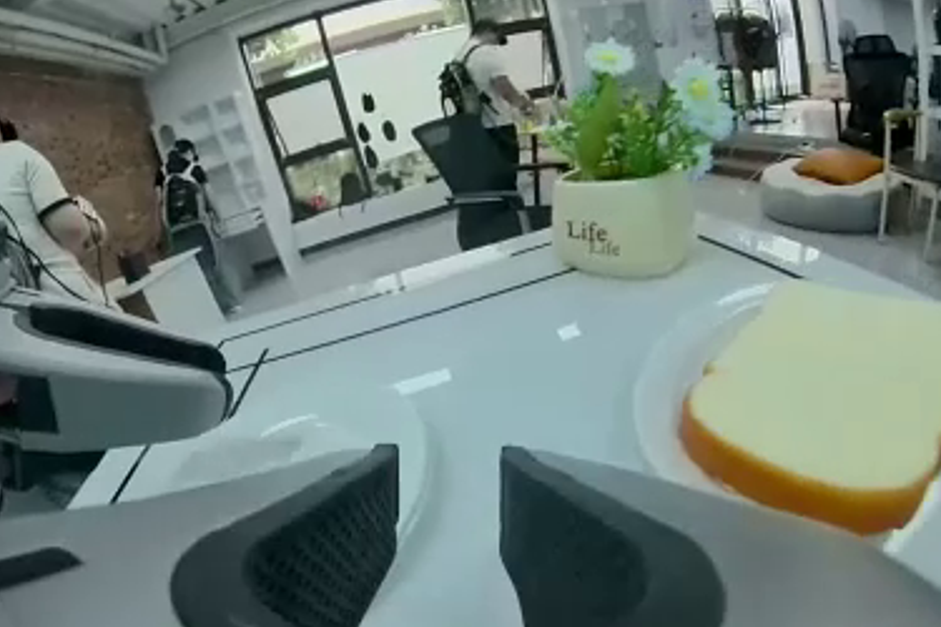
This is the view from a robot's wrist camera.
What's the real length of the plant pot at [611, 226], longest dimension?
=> around 11.6 cm
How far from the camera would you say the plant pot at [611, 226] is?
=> around 27.7 cm
